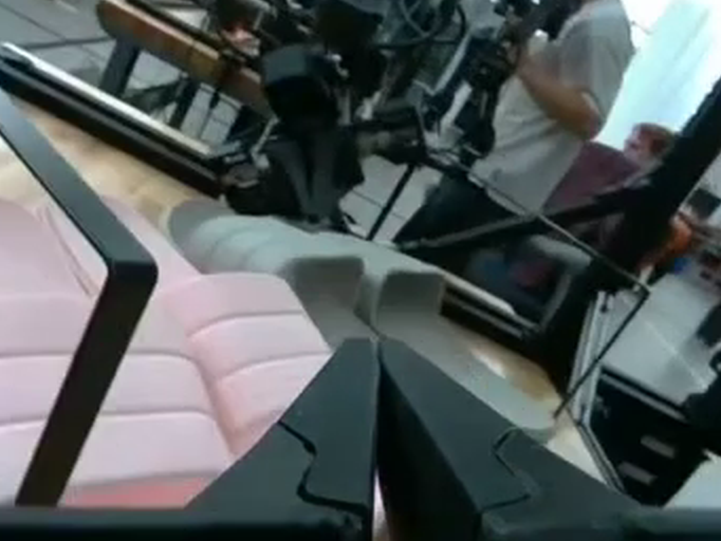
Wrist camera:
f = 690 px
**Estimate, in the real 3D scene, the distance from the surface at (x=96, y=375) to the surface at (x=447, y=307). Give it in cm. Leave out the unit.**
69.1

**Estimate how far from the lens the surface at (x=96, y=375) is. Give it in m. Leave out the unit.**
0.128

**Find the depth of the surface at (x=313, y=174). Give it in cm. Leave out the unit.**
62.0

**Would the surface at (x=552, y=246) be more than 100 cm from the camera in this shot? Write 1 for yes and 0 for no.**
0

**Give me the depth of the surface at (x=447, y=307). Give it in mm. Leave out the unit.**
803

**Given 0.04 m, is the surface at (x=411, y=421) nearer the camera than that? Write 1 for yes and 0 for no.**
0

